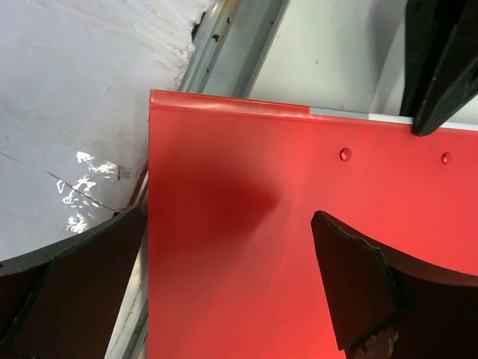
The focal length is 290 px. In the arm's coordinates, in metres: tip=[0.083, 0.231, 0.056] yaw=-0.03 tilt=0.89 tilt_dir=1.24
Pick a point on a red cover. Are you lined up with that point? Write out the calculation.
Red cover: pixel (243, 171)
Spot straight below the gripper: (221, 213)
Gap right in the picture ≈ 0.011 m
Gap up in the picture ≈ 0.022 m
Picture right, in the arm's axes = (cos(yaw), sin(yaw)) = (cos(-0.03), sin(-0.03)) = (1.000, -0.030)
Picture up, in the arm's axes = (-sin(yaw), cos(yaw)) = (0.030, 1.000)
Move = gap right × picture right + gap up × picture up = 0.011 × (1.000, -0.030) + 0.022 × (0.030, 1.000) = (0.012, 0.022) m
Target = tip + move = (0.083, 0.231) + (0.012, 0.022) = (0.095, 0.253) m
Distance to move = √(0.012² + 0.022²) = 0.025 m
Lined up (within 0.02 m)? 0.025 ≥ 0.02, so no
